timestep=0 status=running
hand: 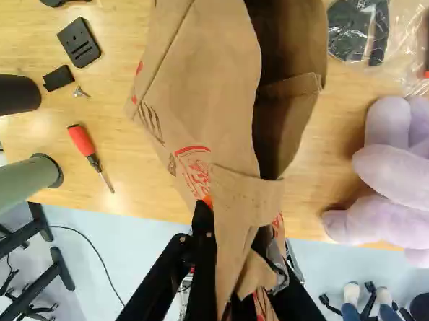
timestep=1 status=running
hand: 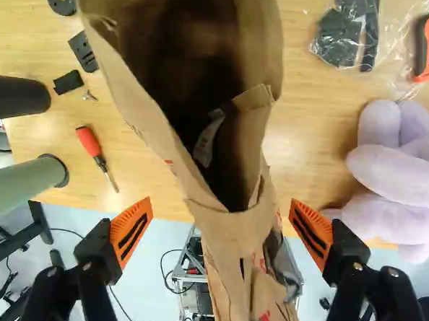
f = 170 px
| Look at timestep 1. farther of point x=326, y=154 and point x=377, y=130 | point x=326, y=154 |
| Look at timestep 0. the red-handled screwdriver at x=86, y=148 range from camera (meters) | 0.37 |
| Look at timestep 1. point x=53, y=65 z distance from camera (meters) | 0.36 |
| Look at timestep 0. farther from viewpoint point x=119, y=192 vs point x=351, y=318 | point x=351, y=318 |
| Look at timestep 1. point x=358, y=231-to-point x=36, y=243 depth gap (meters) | 1.30 |
